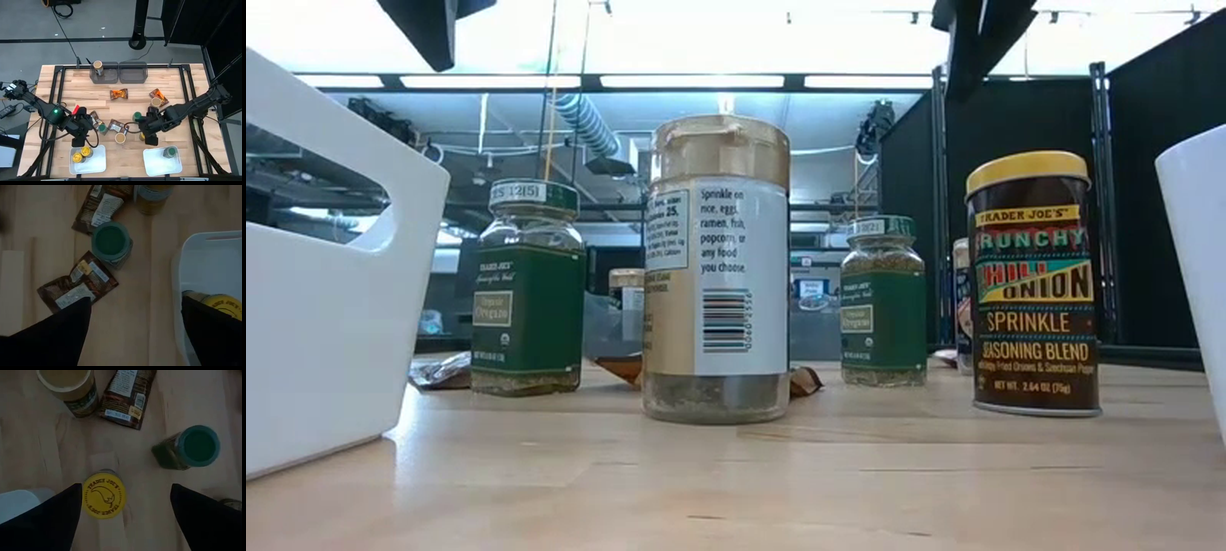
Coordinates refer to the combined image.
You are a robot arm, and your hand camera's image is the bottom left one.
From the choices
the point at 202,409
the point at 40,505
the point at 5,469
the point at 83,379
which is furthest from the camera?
the point at 202,409

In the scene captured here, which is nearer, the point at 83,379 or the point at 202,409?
the point at 83,379

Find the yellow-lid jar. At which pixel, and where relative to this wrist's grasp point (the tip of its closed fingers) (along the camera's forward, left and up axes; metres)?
(103, 495), offset (0.058, 0.023, -0.016)

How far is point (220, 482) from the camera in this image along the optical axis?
11.30 inches

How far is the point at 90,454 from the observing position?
276mm

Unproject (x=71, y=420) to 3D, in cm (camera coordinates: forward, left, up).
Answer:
(27.6, 8.5, 6.9)

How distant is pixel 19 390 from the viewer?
273 mm

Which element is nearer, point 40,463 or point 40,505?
point 40,505

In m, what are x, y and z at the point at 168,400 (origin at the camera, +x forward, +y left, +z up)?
(0.286, -0.081, 0.104)

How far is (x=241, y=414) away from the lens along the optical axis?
0.29m

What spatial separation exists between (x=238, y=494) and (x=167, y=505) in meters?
0.12

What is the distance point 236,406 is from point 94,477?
0.28 meters

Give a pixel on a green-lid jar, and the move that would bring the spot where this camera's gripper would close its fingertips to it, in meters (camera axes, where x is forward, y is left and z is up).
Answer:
(193, 447), offset (0.067, -0.071, 0.033)

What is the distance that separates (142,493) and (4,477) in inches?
9.33

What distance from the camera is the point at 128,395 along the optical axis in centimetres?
27.0

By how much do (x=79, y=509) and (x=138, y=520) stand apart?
0.20 metres

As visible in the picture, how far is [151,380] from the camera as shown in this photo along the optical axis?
27.9 cm

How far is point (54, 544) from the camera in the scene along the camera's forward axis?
66 mm

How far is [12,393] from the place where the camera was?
0.27 m
